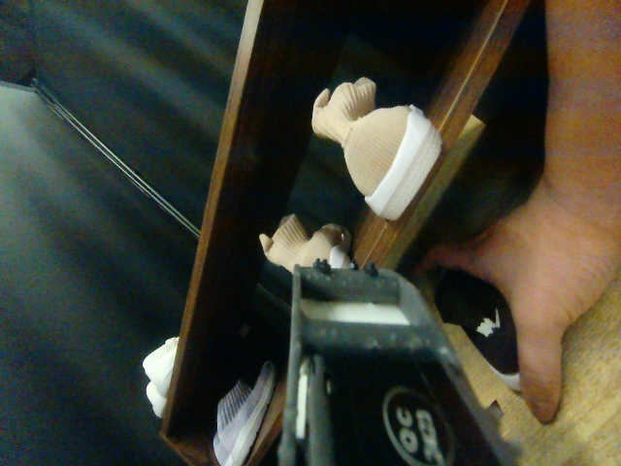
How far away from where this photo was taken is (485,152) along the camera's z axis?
0.341 meters

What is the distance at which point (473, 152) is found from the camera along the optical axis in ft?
1.223

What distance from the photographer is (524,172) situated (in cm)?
25.1

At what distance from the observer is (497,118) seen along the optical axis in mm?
344

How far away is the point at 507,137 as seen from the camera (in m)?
0.309

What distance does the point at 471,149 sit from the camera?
38.1 cm

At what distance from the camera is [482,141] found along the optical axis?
0.363 meters
